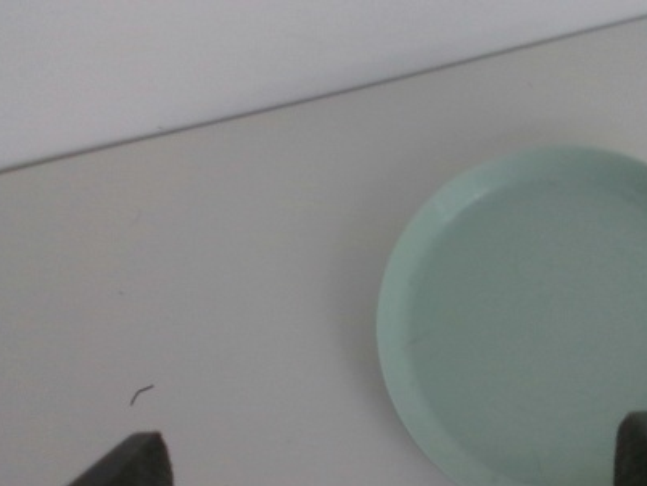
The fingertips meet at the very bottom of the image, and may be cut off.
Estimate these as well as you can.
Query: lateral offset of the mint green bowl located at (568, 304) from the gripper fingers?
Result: 0.099 m right
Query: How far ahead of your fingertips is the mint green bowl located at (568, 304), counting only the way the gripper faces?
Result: ~0.261 m
